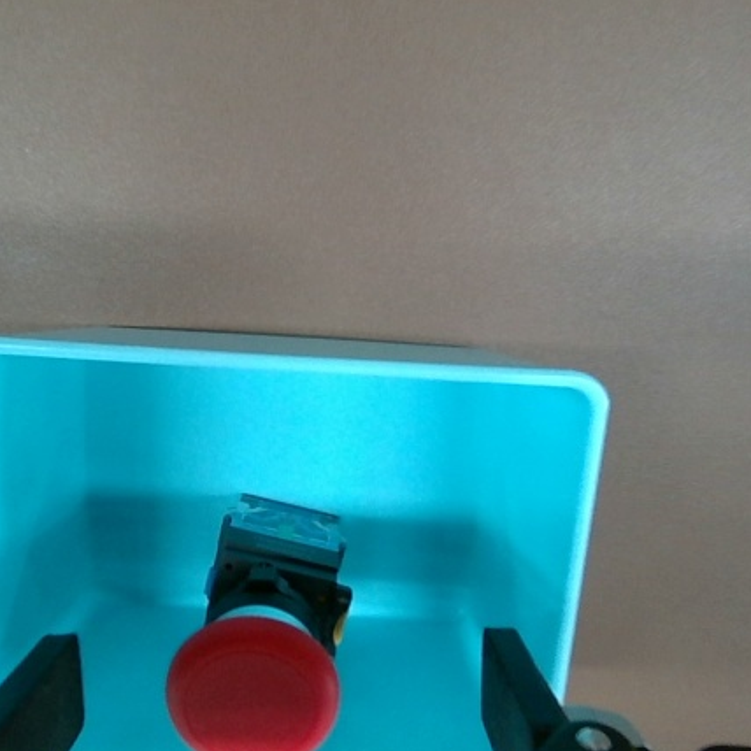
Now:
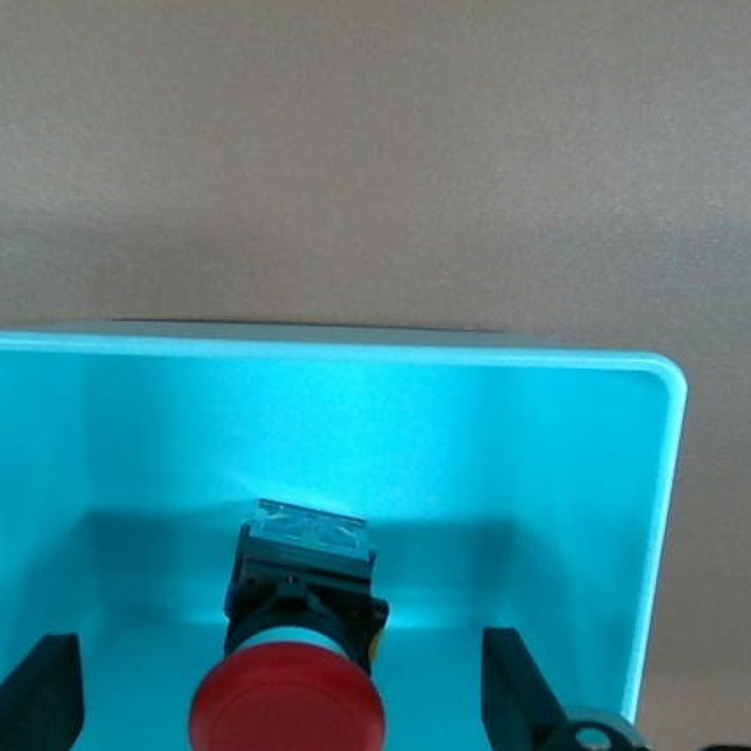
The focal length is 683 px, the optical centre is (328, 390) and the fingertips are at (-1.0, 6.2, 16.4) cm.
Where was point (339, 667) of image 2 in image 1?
[301, 642]
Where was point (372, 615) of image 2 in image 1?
[337, 599]
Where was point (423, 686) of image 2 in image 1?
[386, 669]
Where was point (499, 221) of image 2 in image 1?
[466, 246]
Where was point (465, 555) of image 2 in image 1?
[431, 551]
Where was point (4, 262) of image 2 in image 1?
[15, 271]
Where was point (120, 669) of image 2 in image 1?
[111, 645]
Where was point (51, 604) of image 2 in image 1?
[50, 583]
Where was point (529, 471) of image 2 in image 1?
[488, 476]
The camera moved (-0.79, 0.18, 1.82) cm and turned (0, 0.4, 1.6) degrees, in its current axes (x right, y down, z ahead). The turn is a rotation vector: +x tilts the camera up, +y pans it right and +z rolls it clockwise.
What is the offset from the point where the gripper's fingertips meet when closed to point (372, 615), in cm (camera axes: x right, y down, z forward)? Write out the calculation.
Same point in image 1: (337, 599)
Lens distortion: small
Corrected for the turn = (337, 599) rotated by (0, -0.4, -1.6) degrees = (338, 599)
Disparity in x = 338 - 372 = -34 px
Pixels from centre = 338 - 328 = 10 px
Depth = (focal length · move right - pixels from centre · move ahead) / disparity = (683 · (-0.79) - 10 · 1.82) / (-34) = (-539.57 - 18.2) / (-34) = -557.77 / (-34) = 16.4 cm
Right of the camera = (x - centre x) · depth / focal length = (372 - 328) · 16.4 / 683 = 1.1 cm
Down from the camera = (y - centre y) · depth / focal length = (615 - 390) · 16.4 / 683 = 5.4 cm
From the fingertips = (right, down, depth) - fingertips = (1.1, 5.4, 16.4) - (-1.0, 6.2, 16.4) = (2.1, -0.8, 0.0) cm
Between the fingers? maybe
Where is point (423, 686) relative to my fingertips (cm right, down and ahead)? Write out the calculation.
Same point in image 1: (386, 669)
Lens distortion: small
Corrected for the turn = (386, 669) rotated by (0, -0.4, -1.6) degrees = (389, 667)
Disparity in x = 389 - 423 = -34 px
Pixels from centre = 389 - 328 = 61 px
Depth = (focal length · move right - pixels from centre · move ahead) / disparity = (683 · (-0.79) - 61 · 1.82) / (-34) = (-539.57 - 111.02) / (-34) = -650.59 / (-34) = 19.1 cm
Right of the camera = (x - centre x) · depth / focal length = (423 - 328) · 19.1 / 683 = 2.7 cm
Down from the camera = (y - centre y) · depth / focal length = (686 - 390) · 19.1 / 683 = 8.3 cm
From the fingertips = (right, down, depth) - fingertips = (2.7, 8.3, 19.1) - (-1.0, 6.2, 16.4) = (3.7, 2.1, 2.7) cm
Between the fingers? no
